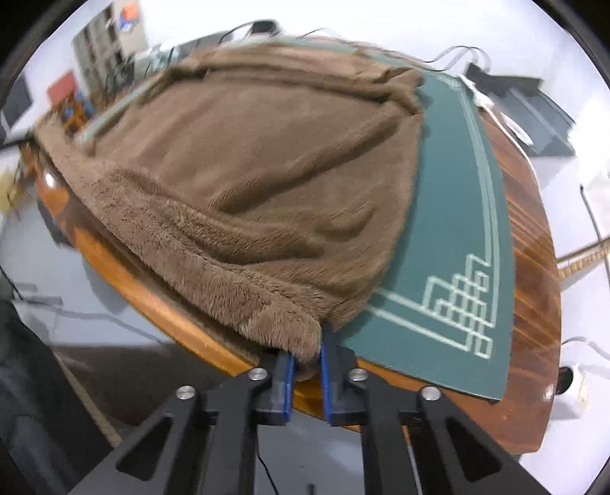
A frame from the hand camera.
Of the spot at pixel (267, 282) and the spot at pixel (333, 98), the one with the larger depth is the spot at pixel (333, 98).
Of the spot at pixel (417, 366) and the spot at pixel (397, 139), the one with the larger depth is the spot at pixel (397, 139).
Of the spot at pixel (499, 183) and the spot at pixel (245, 260), the one with the larger depth is the spot at pixel (499, 183).
Along the camera's viewing axis, the spot at pixel (251, 322) is 11cm out.
